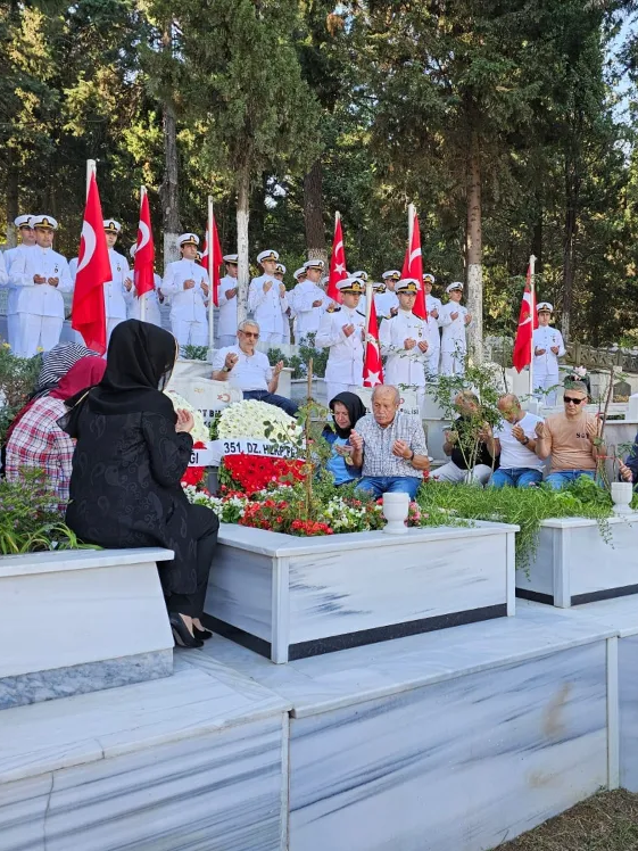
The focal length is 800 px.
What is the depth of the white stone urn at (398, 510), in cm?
383.4
